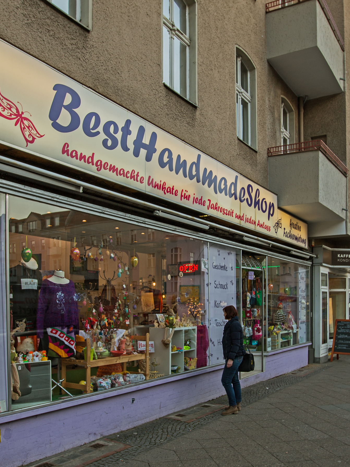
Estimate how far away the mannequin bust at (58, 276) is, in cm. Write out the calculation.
Edges: (48, 278), (69, 281)
True span ≈ 27.0 cm
Apparent span = sqrt((69 - 48)^2 + (281 - 278)^2) = 21 px
Focal length ≈ 490 px
Distance from the camera = focal length * true span / apparent span = 490 * 27.0 / 21 = 630.0 cm
